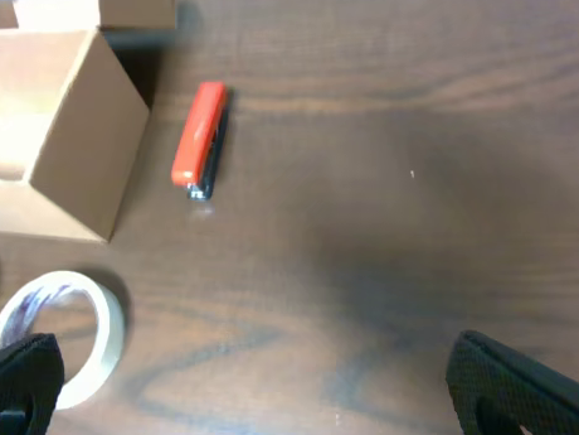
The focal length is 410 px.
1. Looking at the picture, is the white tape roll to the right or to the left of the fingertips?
Left
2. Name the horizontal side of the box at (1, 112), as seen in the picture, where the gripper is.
Right
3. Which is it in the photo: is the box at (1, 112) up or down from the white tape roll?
Up
